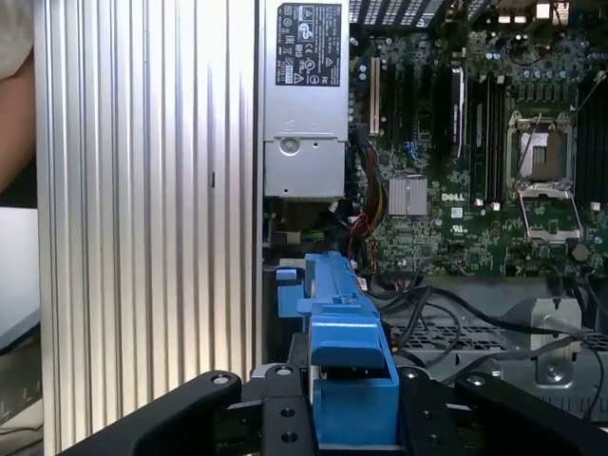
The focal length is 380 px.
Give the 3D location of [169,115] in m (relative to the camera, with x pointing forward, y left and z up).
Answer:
(0.452, 0.161, 0.142)

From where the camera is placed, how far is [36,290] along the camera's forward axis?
552 mm

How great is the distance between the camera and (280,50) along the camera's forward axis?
0.291 metres

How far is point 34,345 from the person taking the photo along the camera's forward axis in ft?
1.620

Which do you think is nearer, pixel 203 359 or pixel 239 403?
pixel 239 403

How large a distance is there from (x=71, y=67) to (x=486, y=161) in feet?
1.649

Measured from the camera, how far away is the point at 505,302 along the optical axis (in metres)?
0.455

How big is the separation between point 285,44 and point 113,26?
11.27 inches

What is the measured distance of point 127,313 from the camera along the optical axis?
457 millimetres

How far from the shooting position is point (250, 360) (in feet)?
1.514

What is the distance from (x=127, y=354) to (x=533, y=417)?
18.60 inches

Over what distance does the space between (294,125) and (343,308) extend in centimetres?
20.3

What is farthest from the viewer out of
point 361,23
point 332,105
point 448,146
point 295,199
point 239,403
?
point 361,23

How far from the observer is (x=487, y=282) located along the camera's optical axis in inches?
17.92

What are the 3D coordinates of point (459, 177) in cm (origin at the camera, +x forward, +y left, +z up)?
(43.7, -18.2, 6.5)

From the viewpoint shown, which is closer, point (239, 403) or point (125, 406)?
point (239, 403)

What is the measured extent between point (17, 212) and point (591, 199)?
0.771 meters

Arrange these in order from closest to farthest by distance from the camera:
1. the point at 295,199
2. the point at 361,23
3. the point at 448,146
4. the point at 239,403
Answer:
the point at 239,403
the point at 295,199
the point at 448,146
the point at 361,23

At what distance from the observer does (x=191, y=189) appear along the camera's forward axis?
455 mm

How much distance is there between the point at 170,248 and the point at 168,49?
0.240 m

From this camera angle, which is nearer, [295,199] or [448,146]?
[295,199]

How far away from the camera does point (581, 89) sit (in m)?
0.430

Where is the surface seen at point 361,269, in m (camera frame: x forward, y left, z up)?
(0.421, -0.065, -0.040)
